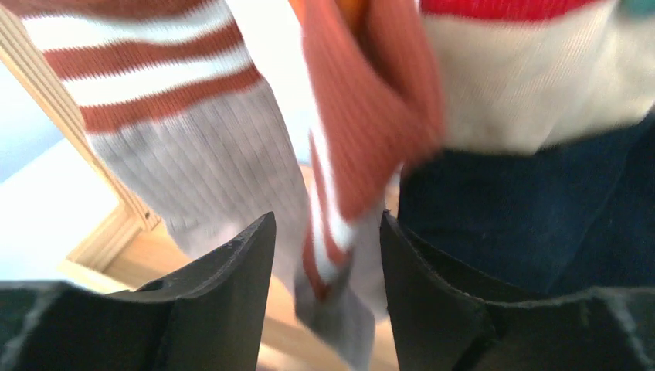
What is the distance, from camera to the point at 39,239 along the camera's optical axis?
479 mm

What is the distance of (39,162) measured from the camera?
59.7 cm

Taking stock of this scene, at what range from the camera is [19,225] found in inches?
19.75

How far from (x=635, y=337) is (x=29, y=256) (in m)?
0.630

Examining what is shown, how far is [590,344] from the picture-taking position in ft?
0.099

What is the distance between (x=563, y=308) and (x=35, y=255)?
61.9 centimetres

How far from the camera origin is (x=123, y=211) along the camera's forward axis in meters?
0.437

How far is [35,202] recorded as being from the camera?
0.530 meters

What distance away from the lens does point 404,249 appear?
0.098 metres

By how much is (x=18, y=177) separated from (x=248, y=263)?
716 mm

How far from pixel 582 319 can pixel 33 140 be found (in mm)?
871

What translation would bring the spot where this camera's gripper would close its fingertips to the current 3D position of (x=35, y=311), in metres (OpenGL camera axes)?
(-0.027, 0.005, 0.117)

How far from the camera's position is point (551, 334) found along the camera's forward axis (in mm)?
31

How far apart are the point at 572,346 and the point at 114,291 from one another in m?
0.423

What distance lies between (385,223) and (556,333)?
98 mm

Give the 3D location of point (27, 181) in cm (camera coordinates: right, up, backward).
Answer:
(-52.0, 0.8, -56.5)

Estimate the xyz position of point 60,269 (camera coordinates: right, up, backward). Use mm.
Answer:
(-314, -97, -383)

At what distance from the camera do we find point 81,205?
51.6cm

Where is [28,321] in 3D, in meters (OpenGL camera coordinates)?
(-0.029, -0.013, -0.032)
